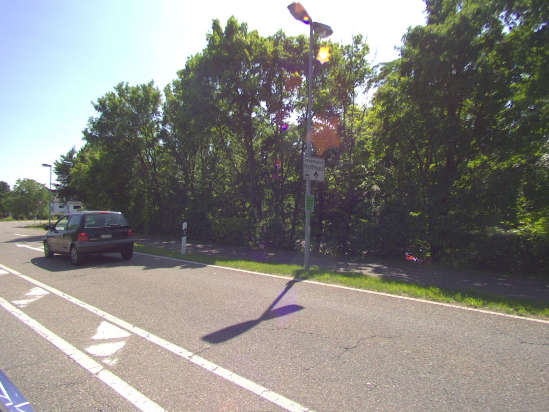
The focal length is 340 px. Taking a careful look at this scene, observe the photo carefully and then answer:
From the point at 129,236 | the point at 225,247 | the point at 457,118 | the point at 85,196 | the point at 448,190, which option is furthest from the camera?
the point at 85,196

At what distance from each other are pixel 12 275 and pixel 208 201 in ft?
45.2

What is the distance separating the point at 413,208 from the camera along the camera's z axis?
38.2 feet

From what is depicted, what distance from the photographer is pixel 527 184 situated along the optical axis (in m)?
9.74

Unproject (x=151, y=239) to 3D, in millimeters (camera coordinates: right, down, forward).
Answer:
(-3290, 879, 9088)

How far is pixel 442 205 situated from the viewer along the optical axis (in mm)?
10948

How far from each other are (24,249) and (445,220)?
1506 cm

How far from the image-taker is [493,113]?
967cm

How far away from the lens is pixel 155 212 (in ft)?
83.4

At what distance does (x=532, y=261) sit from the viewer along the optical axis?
32.5 feet

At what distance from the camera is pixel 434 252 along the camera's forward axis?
12.9m

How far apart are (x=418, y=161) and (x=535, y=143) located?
16.3ft

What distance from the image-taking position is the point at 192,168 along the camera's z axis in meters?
24.2

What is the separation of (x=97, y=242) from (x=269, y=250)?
857cm

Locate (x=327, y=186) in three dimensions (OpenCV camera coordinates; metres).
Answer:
(2.33, -0.83, 15.12)

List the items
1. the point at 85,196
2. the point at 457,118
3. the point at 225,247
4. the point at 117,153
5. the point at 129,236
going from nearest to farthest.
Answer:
1. the point at 129,236
2. the point at 457,118
3. the point at 225,247
4. the point at 117,153
5. the point at 85,196

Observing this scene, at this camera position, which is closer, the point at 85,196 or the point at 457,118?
the point at 457,118

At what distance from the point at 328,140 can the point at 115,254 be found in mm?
10416

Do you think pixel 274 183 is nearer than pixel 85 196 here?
Yes

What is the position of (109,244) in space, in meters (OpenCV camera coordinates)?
(-4.02, 0.90, 8.20)

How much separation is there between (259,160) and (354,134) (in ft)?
22.7

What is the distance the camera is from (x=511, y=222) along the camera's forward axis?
11.8 metres

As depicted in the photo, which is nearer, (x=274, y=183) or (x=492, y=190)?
(x=492, y=190)
